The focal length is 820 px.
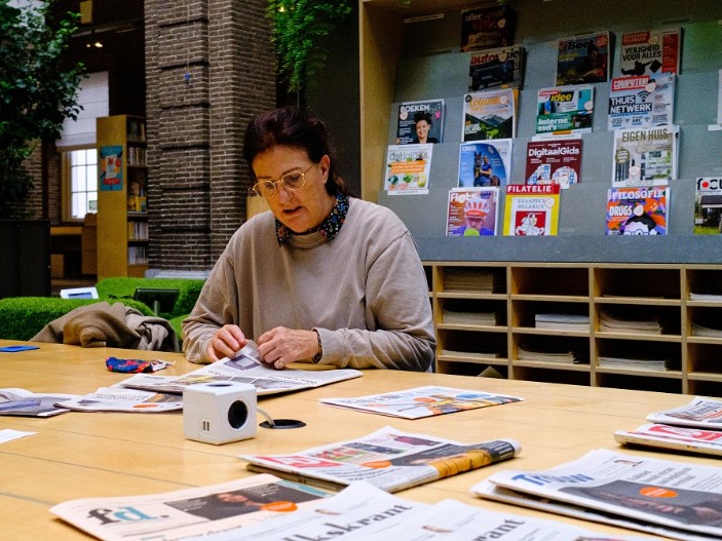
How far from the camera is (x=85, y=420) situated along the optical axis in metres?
1.55

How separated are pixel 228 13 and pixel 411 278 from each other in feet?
21.6

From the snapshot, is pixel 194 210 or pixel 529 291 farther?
pixel 194 210

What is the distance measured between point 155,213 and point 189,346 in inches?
291

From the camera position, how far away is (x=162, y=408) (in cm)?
161

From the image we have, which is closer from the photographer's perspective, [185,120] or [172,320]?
[172,320]

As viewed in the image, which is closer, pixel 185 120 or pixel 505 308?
pixel 505 308

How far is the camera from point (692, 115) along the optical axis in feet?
13.8

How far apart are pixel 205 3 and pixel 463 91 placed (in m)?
4.31

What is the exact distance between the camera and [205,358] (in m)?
2.25

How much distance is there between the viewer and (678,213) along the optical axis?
13.3 ft

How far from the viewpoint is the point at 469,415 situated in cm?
155

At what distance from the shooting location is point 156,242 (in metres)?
9.19

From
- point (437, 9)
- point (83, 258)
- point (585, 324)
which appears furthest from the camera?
point (83, 258)

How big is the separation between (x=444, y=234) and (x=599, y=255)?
1025 millimetres

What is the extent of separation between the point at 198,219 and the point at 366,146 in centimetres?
392

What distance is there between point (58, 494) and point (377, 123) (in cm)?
421

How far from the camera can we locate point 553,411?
1591mm

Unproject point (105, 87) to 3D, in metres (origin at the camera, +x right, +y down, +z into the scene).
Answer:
(-4.82, -3.44, 15.52)

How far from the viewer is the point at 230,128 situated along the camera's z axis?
823 centimetres

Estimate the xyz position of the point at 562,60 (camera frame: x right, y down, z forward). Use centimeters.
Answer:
(113, -118, 463)

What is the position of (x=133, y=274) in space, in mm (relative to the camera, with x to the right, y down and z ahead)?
(-3399, 61, 12276)

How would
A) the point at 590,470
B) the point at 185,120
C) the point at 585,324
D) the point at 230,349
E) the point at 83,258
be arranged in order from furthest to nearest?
the point at 83,258 → the point at 185,120 → the point at 585,324 → the point at 230,349 → the point at 590,470
